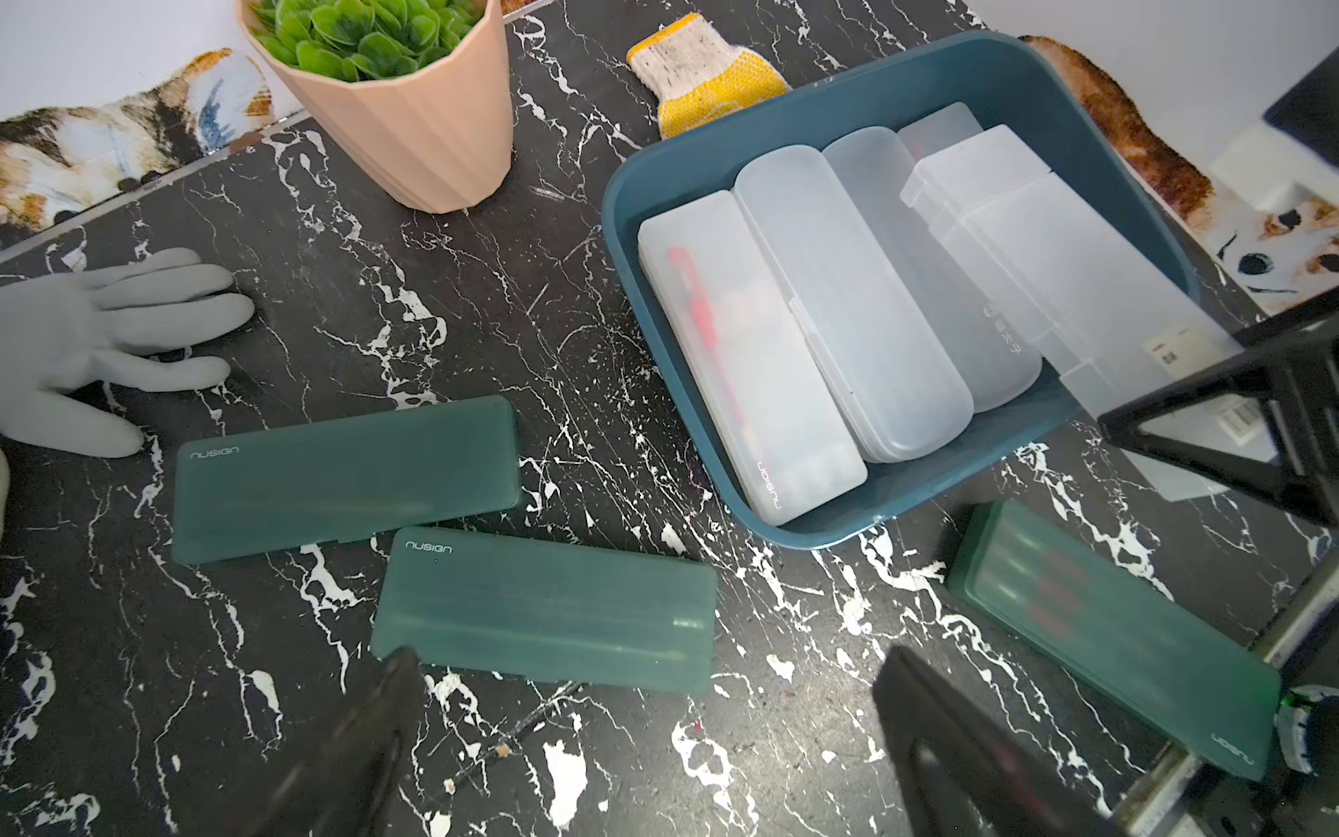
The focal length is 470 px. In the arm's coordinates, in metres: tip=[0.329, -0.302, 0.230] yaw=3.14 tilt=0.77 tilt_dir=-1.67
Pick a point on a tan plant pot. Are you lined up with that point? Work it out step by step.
Tan plant pot: pixel (425, 126)
Spot straight below the gripper: (626, 599)
Offset right in the picture ≈ -0.118 m
Offset up in the picture ≈ 0.240 m
Picture right, in the arm's axes = (cos(yaw), sin(yaw)) = (cos(3.14), sin(3.14)) = (-1.000, 0.002)
Picture up, in the arm's axes = (-sin(yaw), cos(yaw)) = (-0.002, -1.000)
Move = offset right × picture right + offset up × picture up = -0.118 × (-1.000, 0.002) + 0.240 × (-0.002, -1.000) = (0.118, -0.240) m
New position = tip + move = (0.329, -0.302) + (0.118, -0.240) = (0.447, -0.542) m
Distance to move = √(0.118² + (-0.240)²) = 0.267 m
Lined up (within 0.02 m)? 0.267 ≥ 0.02, so no
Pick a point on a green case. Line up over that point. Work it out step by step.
Green case: pixel (341, 480)
Spot straight below the gripper: (626, 599)
Offset right in the picture ≈ -0.172 m
Offset up in the picture ≈ 0.064 m
Picture right, in the arm's axes = (cos(yaw), sin(yaw)) = (cos(3.14), sin(3.14)) = (-1.000, 0.002)
Picture up, in the arm's axes = (-sin(yaw), cos(yaw)) = (-0.002, -1.000)
Move = offset right × picture right + offset up × picture up = -0.172 × (-1.000, 0.002) + 0.064 × (-0.002, -1.000) = (0.172, -0.064) m
New position = tip + move = (0.329, -0.302) + (0.172, -0.064) = (0.501, -0.366) m
Distance to move = √(0.172² + (-0.064)²) = 0.184 m
Lined up to begin with (within 0.02 m)? 0.184 ≥ 0.02, so no
